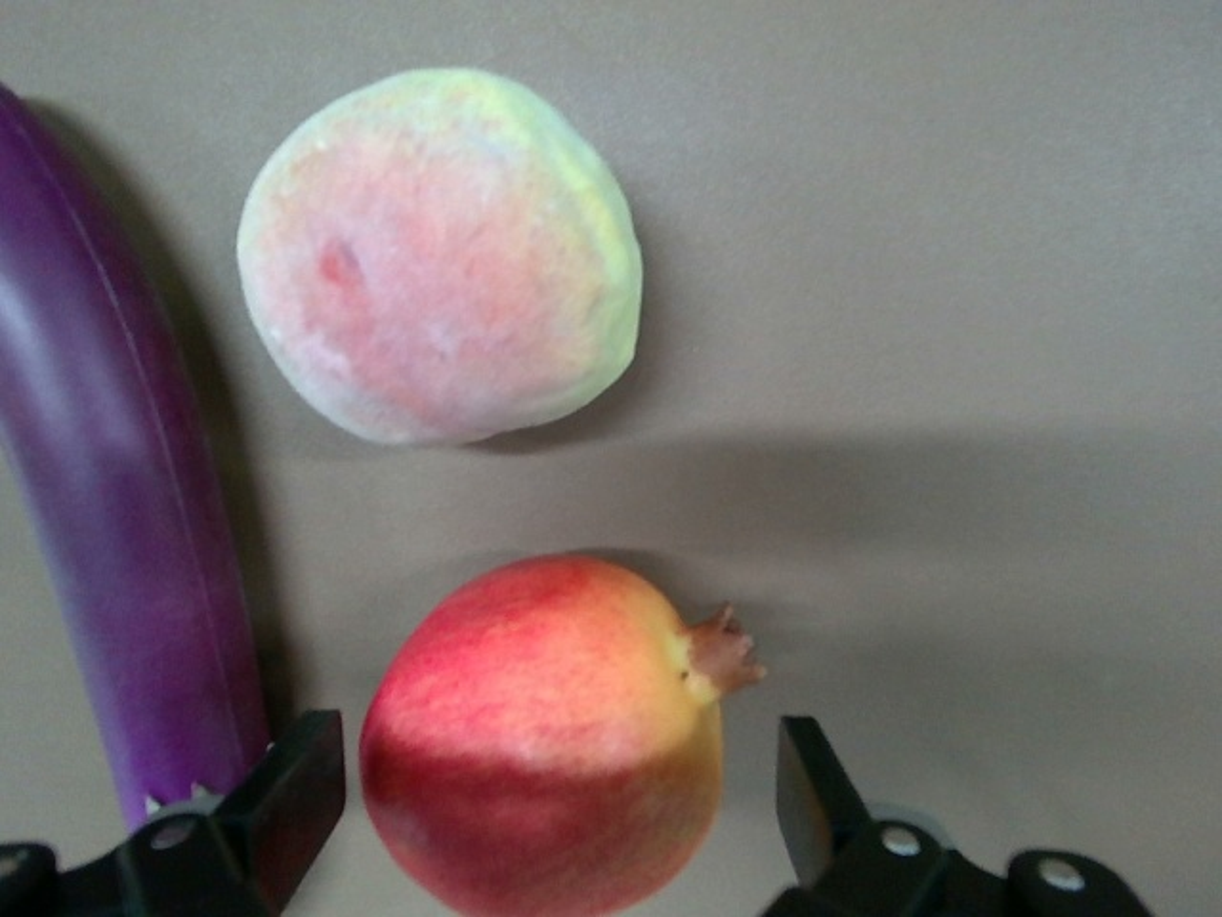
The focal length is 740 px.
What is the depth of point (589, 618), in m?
0.145
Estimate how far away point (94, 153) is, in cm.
18.9
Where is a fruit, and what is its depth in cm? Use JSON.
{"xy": [541, 736], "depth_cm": 13.3}
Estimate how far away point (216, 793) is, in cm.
18.4
